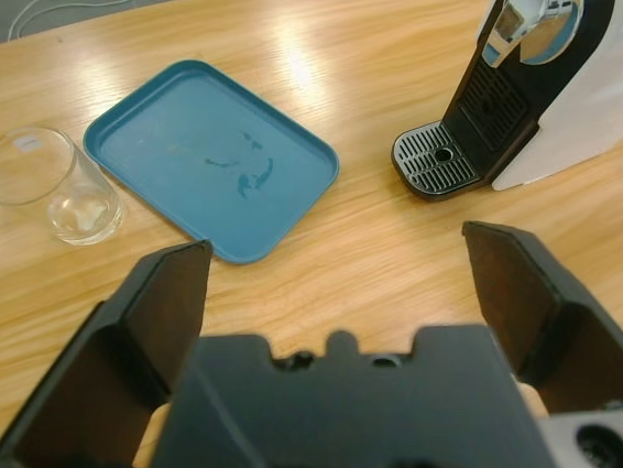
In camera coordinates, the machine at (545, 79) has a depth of 24.0 cm.
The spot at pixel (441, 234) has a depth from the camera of 33.9 cm.
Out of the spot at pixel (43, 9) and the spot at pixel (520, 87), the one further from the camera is the spot at pixel (43, 9).
